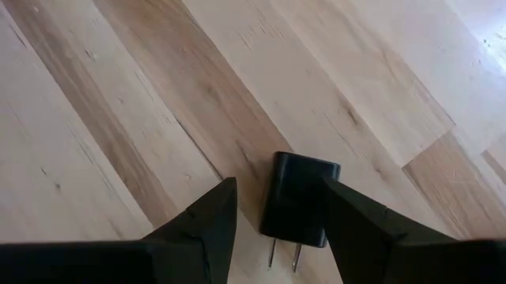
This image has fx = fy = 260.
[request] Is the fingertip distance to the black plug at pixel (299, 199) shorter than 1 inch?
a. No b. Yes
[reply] b
